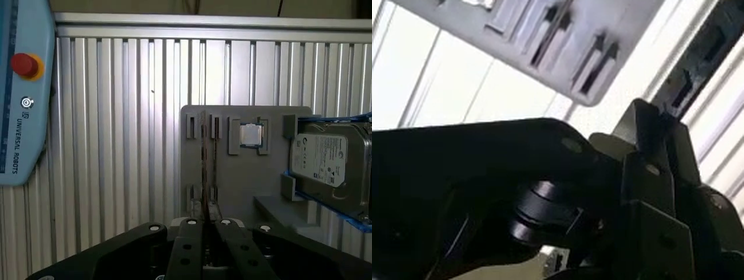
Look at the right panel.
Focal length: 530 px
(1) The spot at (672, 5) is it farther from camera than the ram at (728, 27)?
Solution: yep
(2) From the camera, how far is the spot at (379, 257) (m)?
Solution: 0.070 m
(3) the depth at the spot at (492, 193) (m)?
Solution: 0.096 m
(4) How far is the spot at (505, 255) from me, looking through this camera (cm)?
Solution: 10.3 cm
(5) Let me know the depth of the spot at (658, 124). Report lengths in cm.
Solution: 14.2 cm
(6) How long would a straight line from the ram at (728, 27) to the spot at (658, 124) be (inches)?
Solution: 1.2 in
